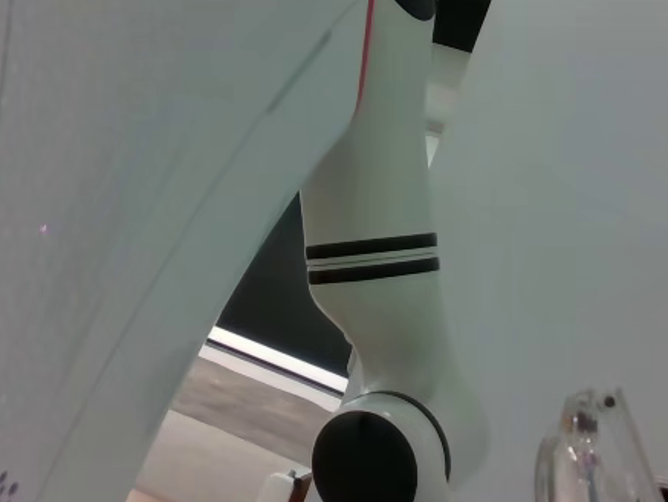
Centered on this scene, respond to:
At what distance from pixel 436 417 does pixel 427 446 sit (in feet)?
0.090

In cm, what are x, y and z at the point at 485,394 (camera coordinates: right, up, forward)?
(12.4, -11.7, 75.7)

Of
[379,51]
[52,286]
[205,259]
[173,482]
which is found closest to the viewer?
[52,286]

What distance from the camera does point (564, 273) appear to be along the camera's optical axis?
754 mm

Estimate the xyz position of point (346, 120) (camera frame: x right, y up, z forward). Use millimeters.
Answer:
(5, 55, 390)

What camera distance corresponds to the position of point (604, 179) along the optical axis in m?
0.757

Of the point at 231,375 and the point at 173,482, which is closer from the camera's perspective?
the point at 173,482

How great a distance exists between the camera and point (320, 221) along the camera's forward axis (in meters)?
0.443

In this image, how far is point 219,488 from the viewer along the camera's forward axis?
3.365m

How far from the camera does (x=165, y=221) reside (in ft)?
0.872

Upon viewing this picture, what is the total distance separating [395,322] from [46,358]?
0.757 feet

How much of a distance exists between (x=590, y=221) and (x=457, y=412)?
339 millimetres

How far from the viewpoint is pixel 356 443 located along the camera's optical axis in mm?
430

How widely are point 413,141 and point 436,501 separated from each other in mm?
170

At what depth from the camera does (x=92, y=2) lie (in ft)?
0.643

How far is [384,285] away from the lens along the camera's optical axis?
0.439 meters

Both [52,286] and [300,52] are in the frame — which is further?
[300,52]
